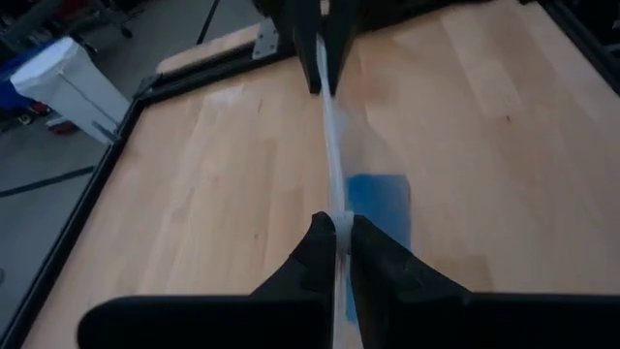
nearer the camera, pixel (371, 296) or pixel (168, 63) ... Pixel (371, 296).
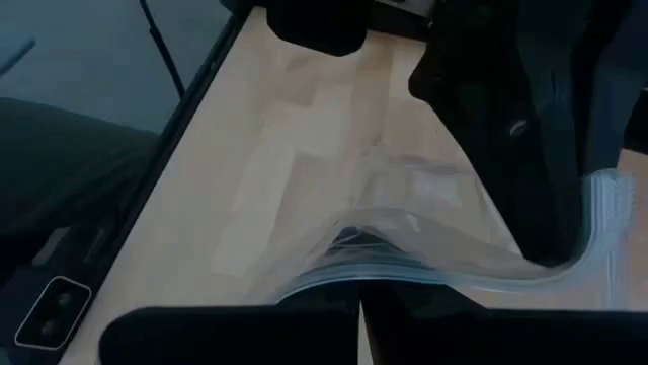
nearer the camera, pixel (192, 70) or pixel (88, 326) ... Pixel (88, 326).
